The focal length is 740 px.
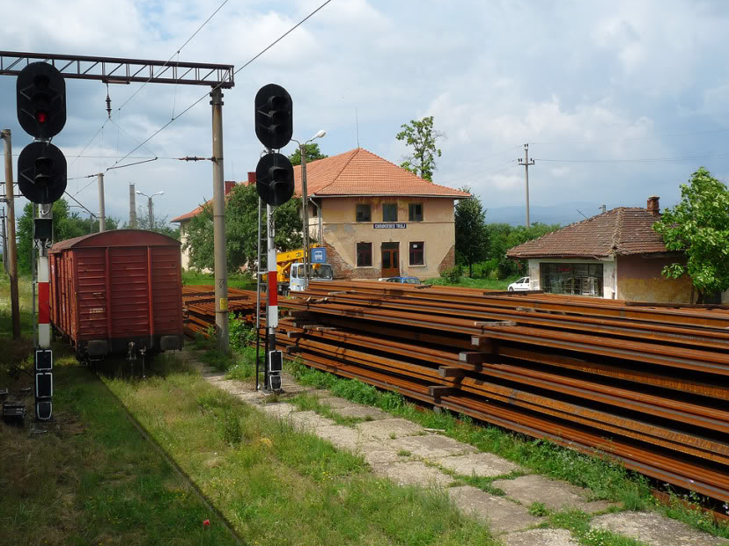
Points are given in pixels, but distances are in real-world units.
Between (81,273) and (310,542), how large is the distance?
32.0 feet

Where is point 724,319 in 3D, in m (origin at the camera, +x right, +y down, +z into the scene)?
(3.84, 0.50, 7.97)

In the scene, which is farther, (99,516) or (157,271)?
(157,271)

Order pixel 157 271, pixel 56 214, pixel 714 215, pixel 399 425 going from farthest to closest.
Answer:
1. pixel 56 214
2. pixel 714 215
3. pixel 157 271
4. pixel 399 425

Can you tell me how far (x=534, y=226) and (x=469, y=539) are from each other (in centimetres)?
6166

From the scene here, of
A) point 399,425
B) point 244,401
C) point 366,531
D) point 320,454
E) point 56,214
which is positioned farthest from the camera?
point 56,214

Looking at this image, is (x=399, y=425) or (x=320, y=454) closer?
(x=320, y=454)

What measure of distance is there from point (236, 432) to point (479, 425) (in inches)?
125

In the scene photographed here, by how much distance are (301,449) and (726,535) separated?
459 cm

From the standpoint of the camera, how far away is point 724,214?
28.5 metres

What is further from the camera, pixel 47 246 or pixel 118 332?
pixel 118 332

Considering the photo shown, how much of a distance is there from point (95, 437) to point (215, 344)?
955 cm

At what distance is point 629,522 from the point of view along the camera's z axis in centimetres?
643

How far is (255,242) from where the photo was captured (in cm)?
4053

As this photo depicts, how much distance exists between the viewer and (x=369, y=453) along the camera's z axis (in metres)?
8.96

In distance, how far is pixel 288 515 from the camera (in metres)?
6.68

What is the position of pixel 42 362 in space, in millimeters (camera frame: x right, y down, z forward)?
(-4532, 1265, 10423)

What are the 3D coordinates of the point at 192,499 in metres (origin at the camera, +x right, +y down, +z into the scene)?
(-1.69, 2.22, 7.25)

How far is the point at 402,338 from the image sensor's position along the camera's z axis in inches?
499

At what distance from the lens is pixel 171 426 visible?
10.3 meters

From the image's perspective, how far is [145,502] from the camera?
725 centimetres

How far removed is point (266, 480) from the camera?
7689 mm

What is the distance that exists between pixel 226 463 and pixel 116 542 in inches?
88.1
